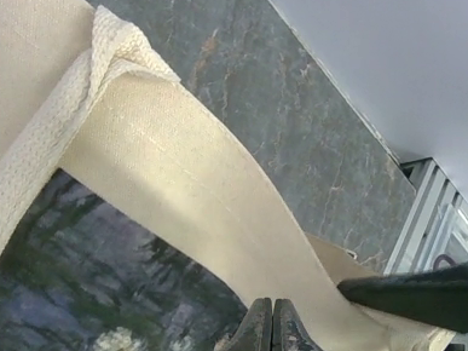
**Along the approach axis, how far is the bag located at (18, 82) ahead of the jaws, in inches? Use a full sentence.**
The remaining forward travel before the fingers are even with the bag located at (18, 82) is 3.4 inches.

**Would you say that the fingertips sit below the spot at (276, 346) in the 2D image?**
No.

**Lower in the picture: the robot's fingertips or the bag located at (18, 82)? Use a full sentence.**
The robot's fingertips are lower in the picture.

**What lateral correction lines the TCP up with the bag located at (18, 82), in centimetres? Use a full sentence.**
Measured left/right from the fingertips, the bag located at (18, 82) sits 9.9 centimetres left.

